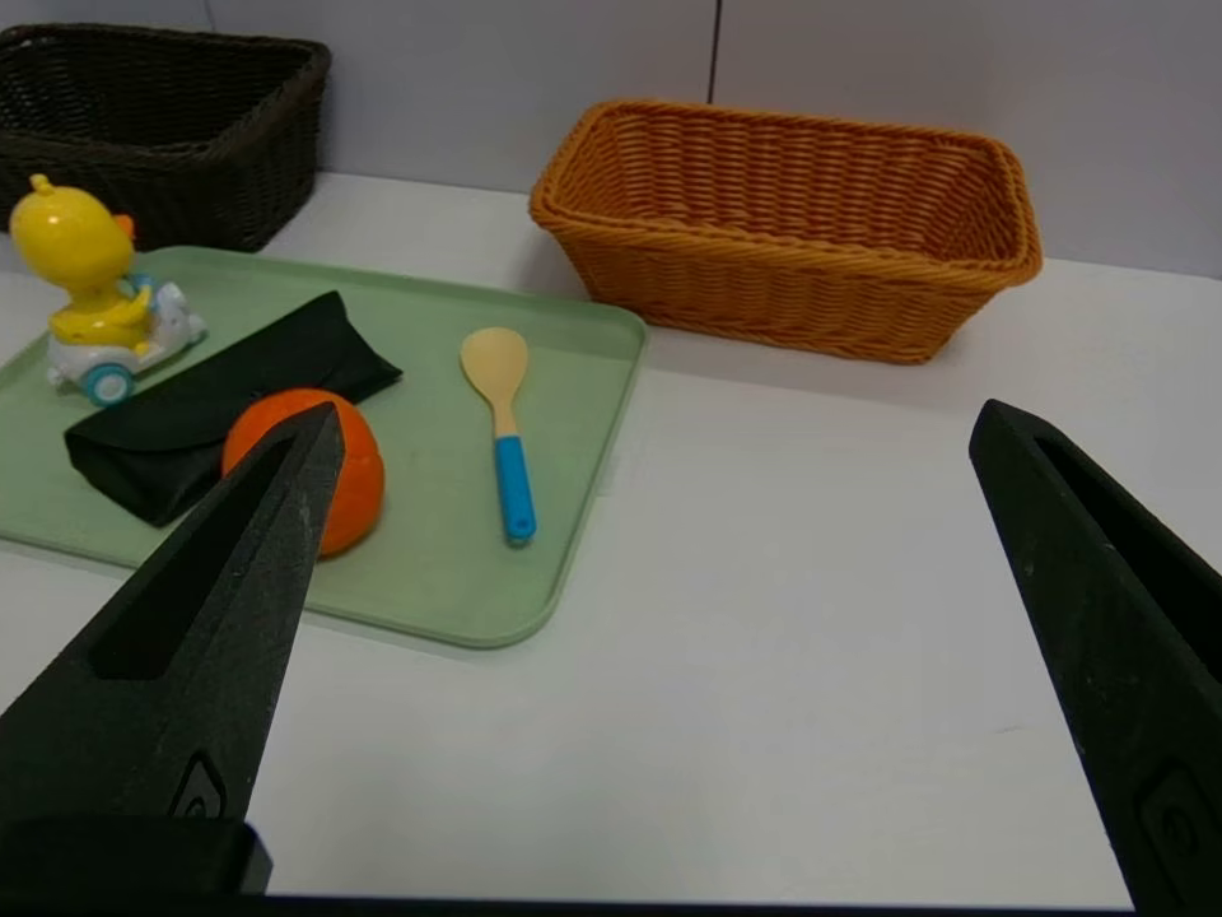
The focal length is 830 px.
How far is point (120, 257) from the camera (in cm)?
46.4
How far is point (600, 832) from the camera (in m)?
0.32
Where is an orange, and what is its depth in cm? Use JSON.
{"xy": [358, 494], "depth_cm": 38.5}
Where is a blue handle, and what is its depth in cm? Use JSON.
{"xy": [511, 454], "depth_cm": 43.9}
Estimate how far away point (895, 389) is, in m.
0.50
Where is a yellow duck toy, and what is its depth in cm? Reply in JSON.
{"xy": [70, 237], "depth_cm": 43.6}
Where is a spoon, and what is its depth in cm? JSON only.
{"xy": [494, 354], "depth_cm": 51.0}
